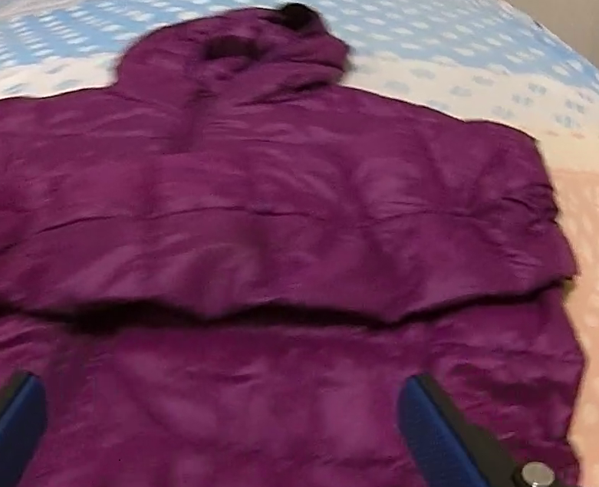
The camera is separated from the spot at pixel <454, 485> by 3 inches.
The camera depth at the spot at pixel <148, 89> is 15 inches.
As the crow flies, the spot at pixel <148, 89> to the spot at pixel <472, 382> is 14 inches.
The spot at pixel <5, 416> has a depth from the camera of 3 inches.
Of the two, the spot at pixel <94, 154> and the spot at pixel <472, 382>, the one nearest the camera is the spot at pixel <472, 382>.
